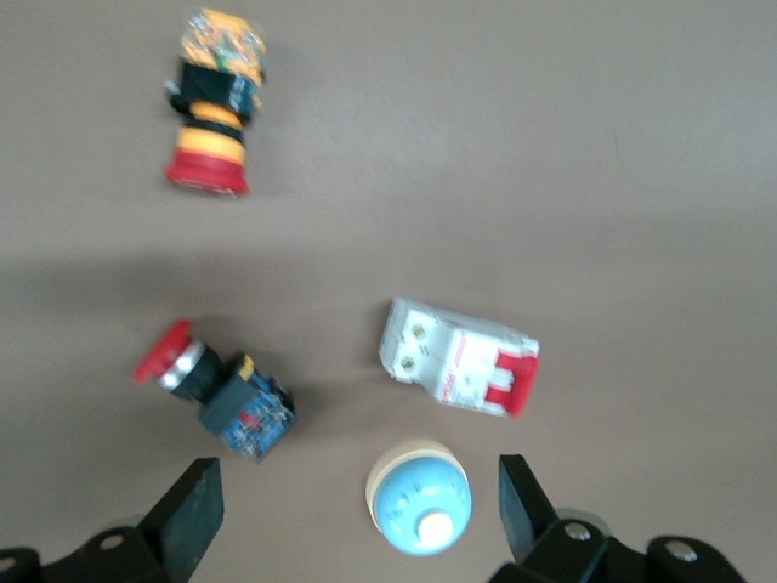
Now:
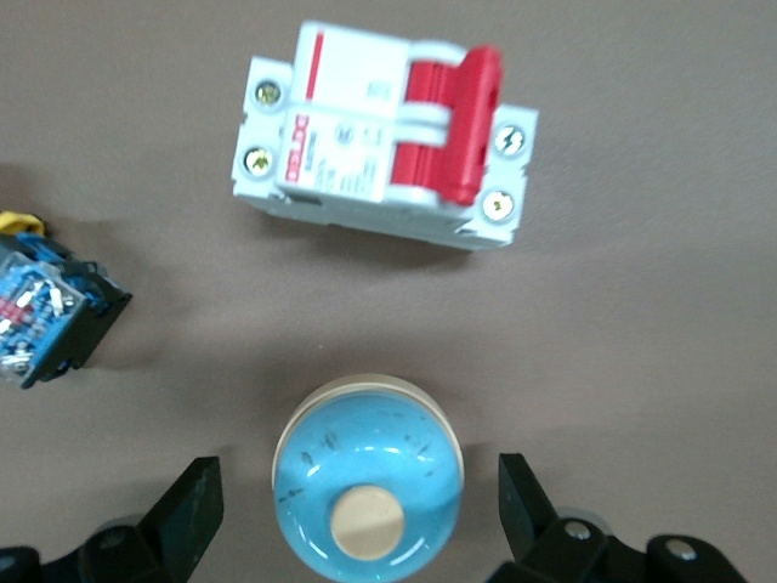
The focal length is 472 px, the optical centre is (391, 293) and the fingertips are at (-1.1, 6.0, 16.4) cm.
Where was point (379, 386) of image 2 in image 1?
[434, 453]
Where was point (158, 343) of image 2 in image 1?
[304, 423]
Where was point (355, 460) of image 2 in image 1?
[429, 497]
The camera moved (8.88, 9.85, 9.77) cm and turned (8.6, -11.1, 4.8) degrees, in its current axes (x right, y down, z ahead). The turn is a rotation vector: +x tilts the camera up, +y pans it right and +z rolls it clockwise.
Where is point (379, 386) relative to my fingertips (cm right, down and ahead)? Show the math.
In image 1: (434, 453)
Lens distortion: small
Corrected for the turn = (434, 453) rotated by (-8.6, 11.1, -4.8) degrees = (554, 537)
Disparity in x = 554 - 379 = 175 px
Pixels from centre = 554 - 391 = 163 px
Depth = (focal length * move right - pixels from centre * move ahead) / disparity = (472 * 8.88 - 163 * 9.77) / 175 = (4191.36 - 1592.51) / 175 = 2598.85 / 175 = 14.9 cm
Right of the camera = (x - centre x) * depth / focal length = (379 - 391) * 14.9 / 472 = -0.4 cm
Down from the camera = (y - centre y) * depth / focal length = (386 - 293) * 14.9 / 472 = 2.9 cm
From the fingertips = (right, down, depth) - fingertips = (-0.4, 2.9, 14.9) - (-1.1, 6.0, 16.4) = (0.7, -3.1, -1.5) cm
Would the fingertips close on that exact spot? no
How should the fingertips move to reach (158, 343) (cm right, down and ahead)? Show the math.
In image 1: (304, 423)
Lens distortion: small
Corrected for the turn = (304, 423) rotated by (-8.6, 11.1, -4.8) degrees = (409, 504)
Disparity in x = 409 - 158 = 251 px
Pixels from centre = 409 - 391 = 18 px
Depth = (focal length * move right - pixels from centre * move ahead) / disparity = (472 * 8.88 - 18 * 9.77) / 251 = (4191.36 - 175.86) / 251 = 4015.5 / 251 = 16.0 cm
Right of the camera = (x - centre x) * depth / focal length = (158 - 391) * 16.0 / 472 = -7.9 cm
Down from the camera = (y - centre y) * depth / focal length = (343 - 293) * 16.0 / 472 = 1.7 cm
From the fingertips = (right, down, depth) - fingertips = (-7.9, 1.7, 16.0) - (-1.1, 6.0, 16.4) = (-6.8, -4.3, -0.4) cm
Would the fingertips close on that exact spot? no
